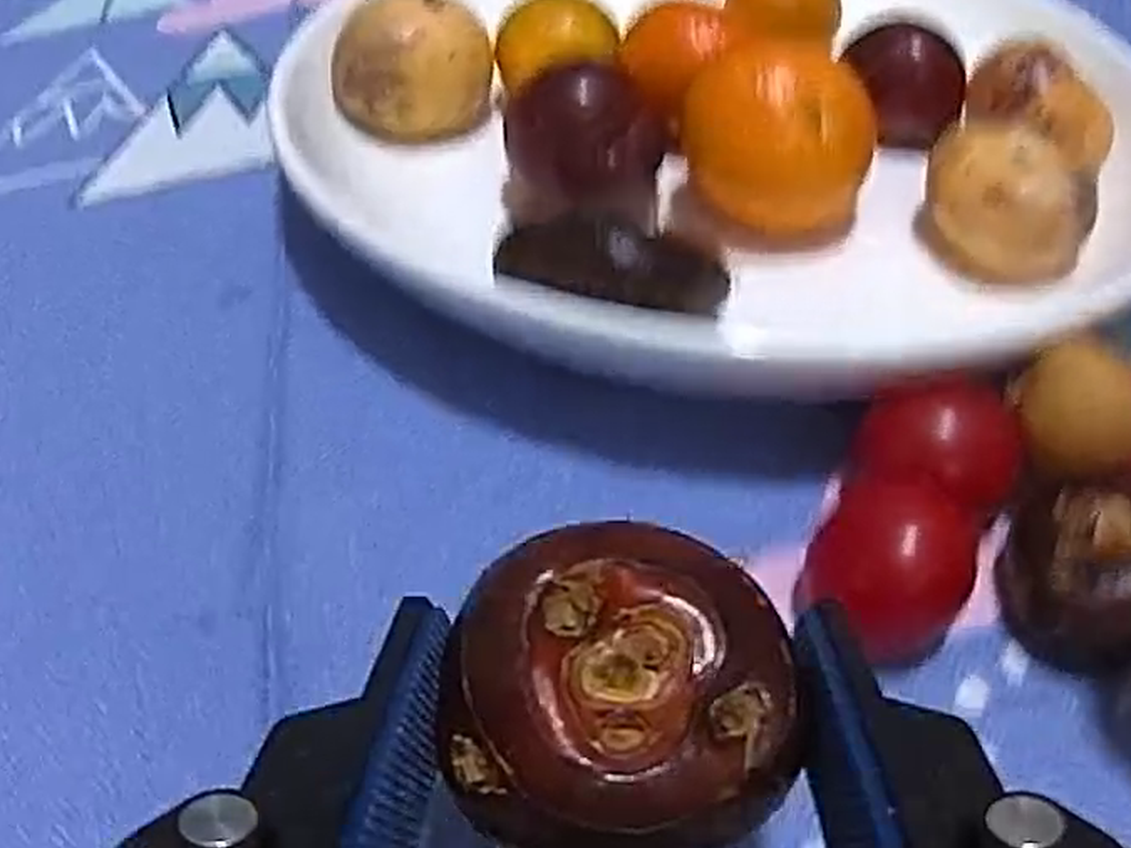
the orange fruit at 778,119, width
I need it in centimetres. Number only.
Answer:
4.5
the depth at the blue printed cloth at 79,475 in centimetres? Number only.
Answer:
20.4
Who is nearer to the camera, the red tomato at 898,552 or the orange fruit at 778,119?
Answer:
red tomato
